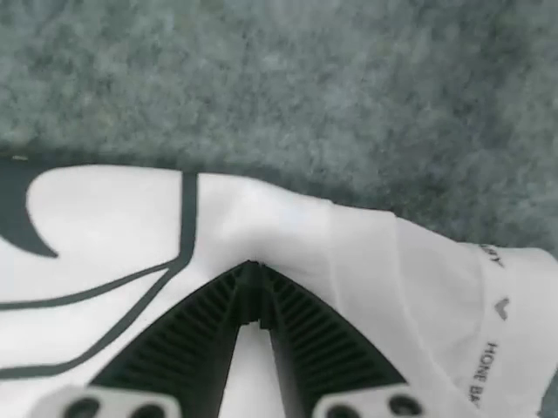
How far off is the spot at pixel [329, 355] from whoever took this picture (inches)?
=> 3.6 in.
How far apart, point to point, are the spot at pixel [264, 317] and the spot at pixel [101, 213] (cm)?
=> 6.2 cm.
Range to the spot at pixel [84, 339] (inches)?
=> 5.1 in.
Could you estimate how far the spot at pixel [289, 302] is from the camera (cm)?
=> 11.0 cm.
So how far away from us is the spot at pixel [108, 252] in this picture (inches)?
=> 5.1 in.
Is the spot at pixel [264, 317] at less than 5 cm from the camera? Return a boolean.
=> False
